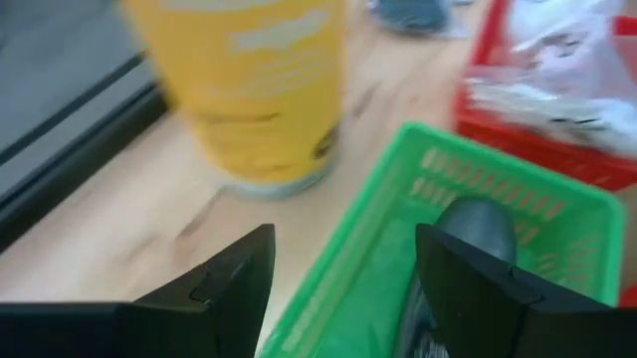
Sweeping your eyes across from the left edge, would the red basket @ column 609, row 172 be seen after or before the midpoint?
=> after
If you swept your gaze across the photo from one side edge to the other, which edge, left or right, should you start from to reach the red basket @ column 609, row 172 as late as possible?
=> left
